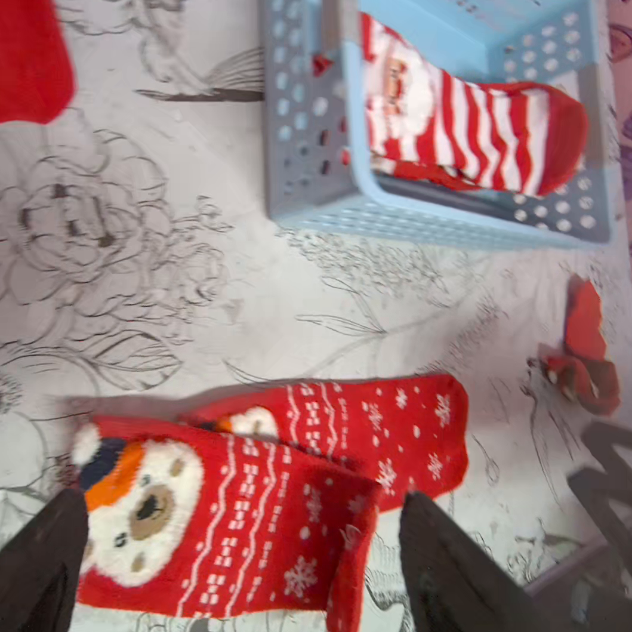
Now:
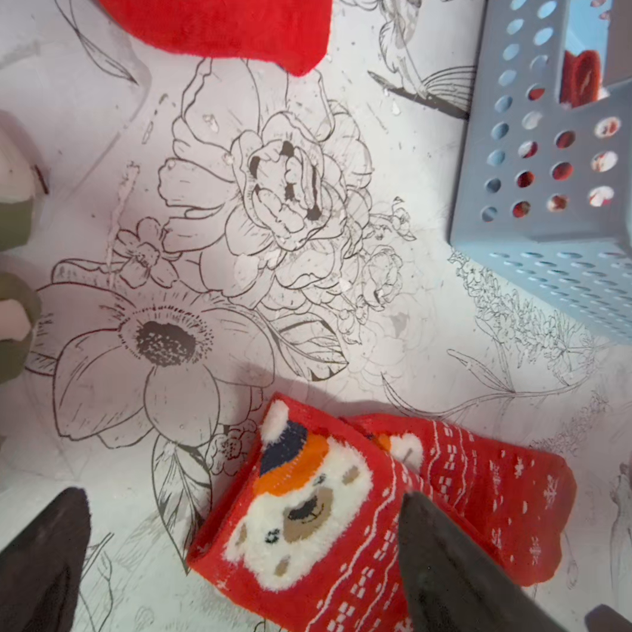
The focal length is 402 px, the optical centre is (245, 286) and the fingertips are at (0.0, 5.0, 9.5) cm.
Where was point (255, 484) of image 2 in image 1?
[86, 502]
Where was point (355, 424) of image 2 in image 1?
[190, 417]
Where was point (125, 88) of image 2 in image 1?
out of view
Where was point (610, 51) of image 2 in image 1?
[327, 20]
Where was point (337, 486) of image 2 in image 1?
[167, 480]
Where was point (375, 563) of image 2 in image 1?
[235, 532]
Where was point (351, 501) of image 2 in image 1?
[188, 488]
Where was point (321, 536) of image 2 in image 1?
[173, 525]
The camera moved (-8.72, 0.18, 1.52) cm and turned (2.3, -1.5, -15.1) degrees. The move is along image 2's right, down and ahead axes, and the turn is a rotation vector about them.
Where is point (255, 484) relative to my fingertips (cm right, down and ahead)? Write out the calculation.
Match in image 1: (86, 502)
Lens distortion: small
With the camera's turn undone = (86, 502) rotated by (-2.3, 1.5, 15.1) degrees = (42, 472)
Disparity in x = 42 - 255 = -213 px
Pixels from centre = 42 - 245 = -203 px
Depth = (focal length * move right - pixels from centre * move ahead) / disparity = (402 * (-8.72) - (-203) * 1.52) / (-213) = (-3505.44 - (-308.56)) / (-213) = -3196.88 / (-213) = 15.0 cm
Right of the camera ≈ 0.4 cm
Down from the camera ≈ 7.0 cm
Offset = (right, down, depth) - fingertips = (0.4, 7.0, 15.0) - (0.0, 5.0, 9.5) = (0.4, 2.0, 5.5) cm
Would the fingertips close on that exact spot? no
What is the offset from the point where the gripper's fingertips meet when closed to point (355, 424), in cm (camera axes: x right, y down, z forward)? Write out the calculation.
Match in image 1: (190, 417)
Lens distortion: small
With the camera's turn undone = (190, 417) rotated by (-2.3, 1.5, 15.1) degrees = (165, 417)
Disparity in x = 165 - 355 = -190 px
Pixels from centre = 165 - 245 = -80 px
Depth = (focal length * move right - pixels from centre * move ahead) / disparity = (402 * (-8.72) - (-80) * 1.52) / (-190) = (-3505.44 - (-121.6)) / (-190) = -3383.84 / (-190) = 17.8 cm
Right of the camera ≈ 4.9 cm
Down from the camera ≈ 5.8 cm
Offset = (right, down, depth) - fingertips = (4.9, 5.8, 17.8) - (0.0, 5.0, 9.5) = (4.9, 0.8, 8.3) cm
Would the fingertips close on that exact spot? no
